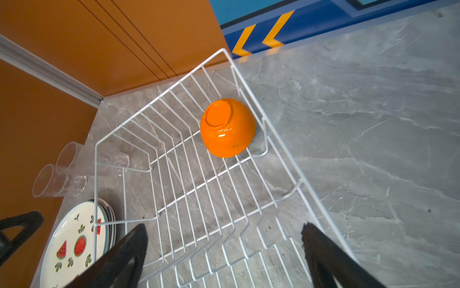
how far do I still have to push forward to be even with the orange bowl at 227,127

20 cm ahead.

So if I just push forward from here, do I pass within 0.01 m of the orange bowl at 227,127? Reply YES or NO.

NO

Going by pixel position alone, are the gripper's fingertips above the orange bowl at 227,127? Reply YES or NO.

NO.

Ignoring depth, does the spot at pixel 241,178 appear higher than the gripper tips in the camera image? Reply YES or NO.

YES.

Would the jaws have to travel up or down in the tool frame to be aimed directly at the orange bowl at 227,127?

It's down.

